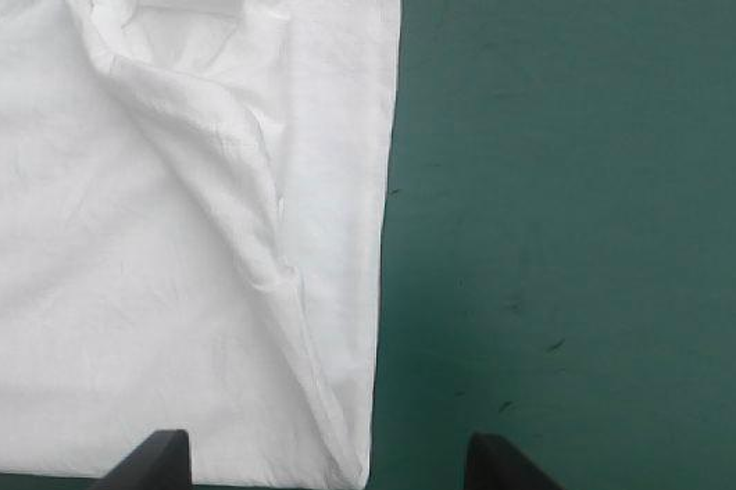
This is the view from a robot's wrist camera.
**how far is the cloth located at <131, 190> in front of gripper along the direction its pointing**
19.4 cm

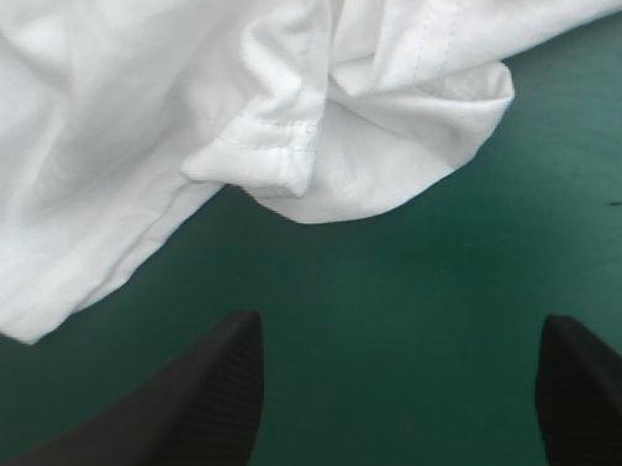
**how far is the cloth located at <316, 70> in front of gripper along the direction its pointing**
6.0 cm

